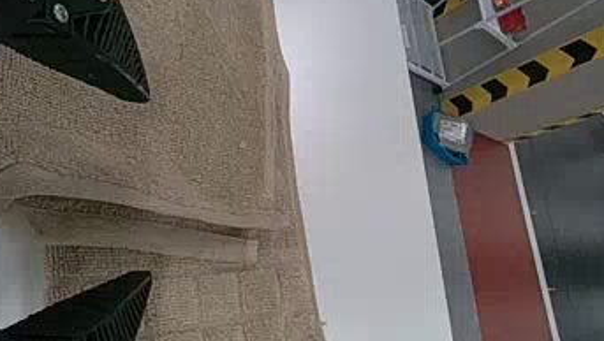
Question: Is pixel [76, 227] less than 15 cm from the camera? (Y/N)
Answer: N

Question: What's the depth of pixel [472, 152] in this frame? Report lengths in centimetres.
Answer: ~234.7 cm

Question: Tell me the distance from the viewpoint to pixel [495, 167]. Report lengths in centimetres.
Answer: ~249.2 cm

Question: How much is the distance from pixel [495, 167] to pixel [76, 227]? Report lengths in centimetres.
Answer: ~267.8 cm

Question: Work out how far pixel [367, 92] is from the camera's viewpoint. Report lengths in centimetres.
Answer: ~39.0 cm

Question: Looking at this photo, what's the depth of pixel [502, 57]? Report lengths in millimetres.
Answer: ~1972 mm

